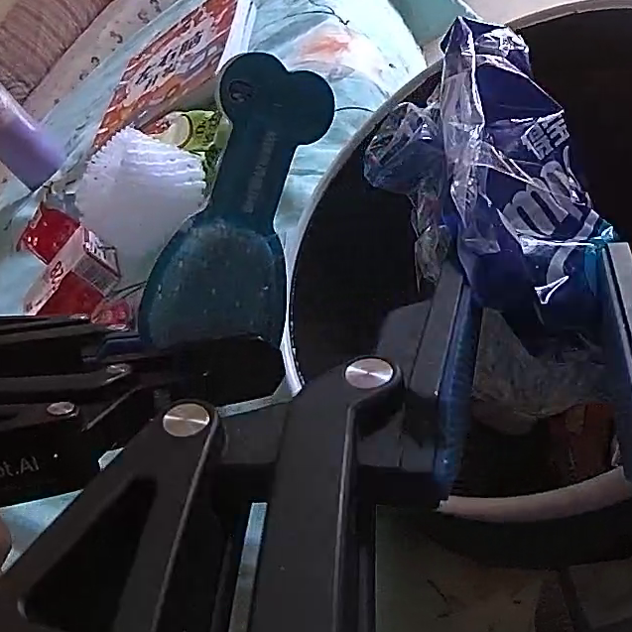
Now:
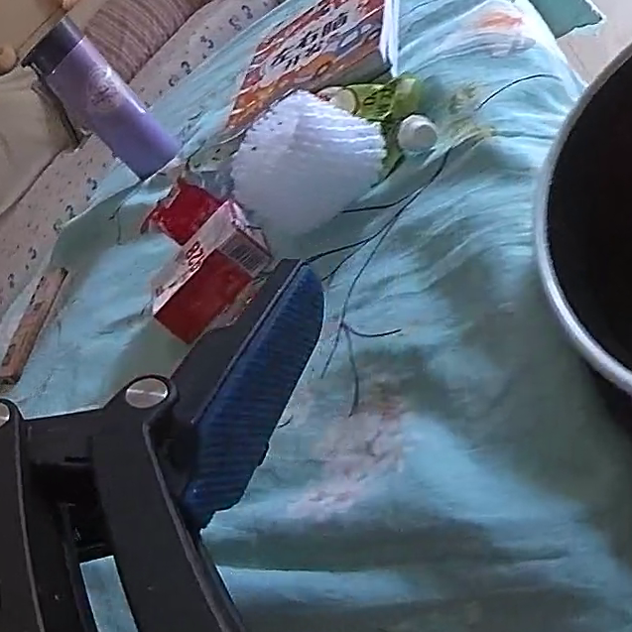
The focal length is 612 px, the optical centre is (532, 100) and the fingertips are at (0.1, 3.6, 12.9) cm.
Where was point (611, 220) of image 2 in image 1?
[382, 261]
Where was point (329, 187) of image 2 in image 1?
[158, 217]
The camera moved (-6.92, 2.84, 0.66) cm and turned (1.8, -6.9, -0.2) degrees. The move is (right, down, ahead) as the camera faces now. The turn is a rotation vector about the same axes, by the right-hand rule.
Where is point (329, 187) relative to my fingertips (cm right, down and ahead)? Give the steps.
Match in image 1: (158, 217)
Lens distortion: too large to triangulate
Depth by eye ≈ 30.8 cm
Right of the camera ≈ -10.7 cm
Down from the camera ≈ 4.6 cm
Offset = (right, down, depth) - fingertips = (-10.7, 4.6, 30.8) - (0.1, 3.6, 12.9) = (-10.8, 1.0, 17.9) cm
Is that point where the fingertips would close? no
